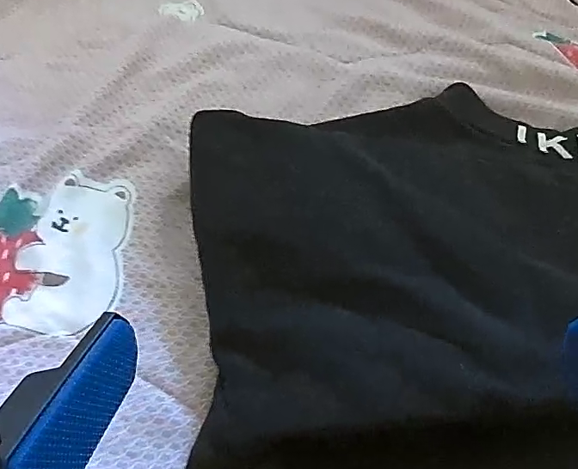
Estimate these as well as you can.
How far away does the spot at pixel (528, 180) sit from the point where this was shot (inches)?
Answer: The spot at pixel (528, 180) is at a depth of 9.5 in.
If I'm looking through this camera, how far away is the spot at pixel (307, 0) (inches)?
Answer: From the lens, the spot at pixel (307, 0) is about 15.2 in away.
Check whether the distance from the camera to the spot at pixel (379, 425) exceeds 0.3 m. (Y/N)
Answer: N.
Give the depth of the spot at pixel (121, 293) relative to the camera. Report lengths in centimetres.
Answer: The spot at pixel (121, 293) lies at roughly 21.3 cm from the camera.
